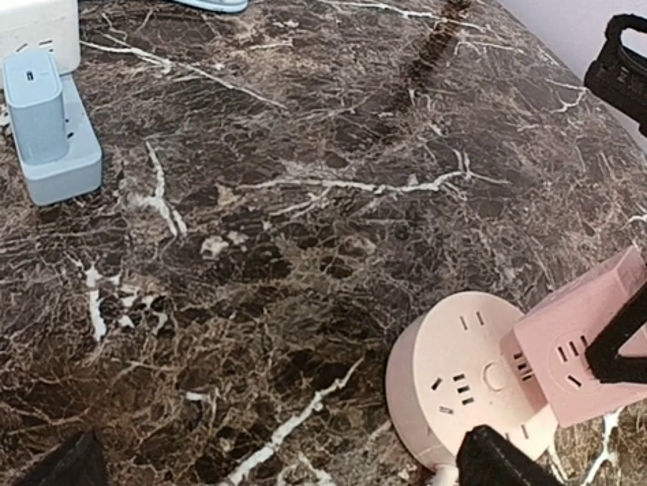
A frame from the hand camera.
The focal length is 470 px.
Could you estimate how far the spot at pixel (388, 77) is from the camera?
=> approx. 39.9cm
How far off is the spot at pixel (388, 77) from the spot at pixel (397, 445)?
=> approx. 30.7cm
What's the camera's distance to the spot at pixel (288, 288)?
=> approx. 24.9cm
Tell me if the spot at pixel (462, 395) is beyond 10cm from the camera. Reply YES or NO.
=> YES
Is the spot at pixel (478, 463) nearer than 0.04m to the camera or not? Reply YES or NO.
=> NO
